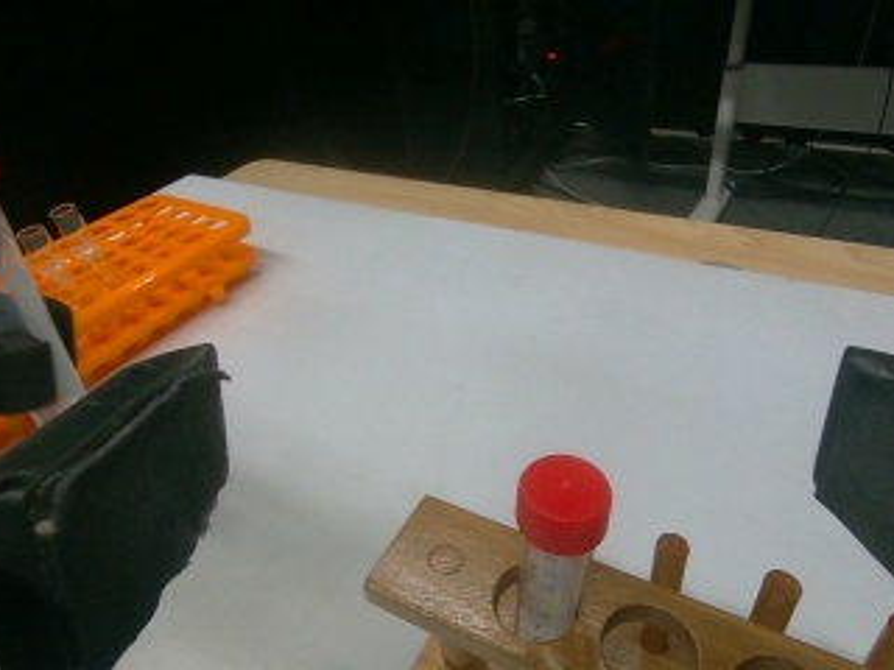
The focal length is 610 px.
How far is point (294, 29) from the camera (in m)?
1.542
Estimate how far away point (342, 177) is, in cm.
65.8
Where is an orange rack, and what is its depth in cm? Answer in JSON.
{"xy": [152, 263], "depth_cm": 40.8}
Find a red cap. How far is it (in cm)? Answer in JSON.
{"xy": [562, 495], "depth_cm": 13.0}
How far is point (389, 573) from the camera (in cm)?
17.0
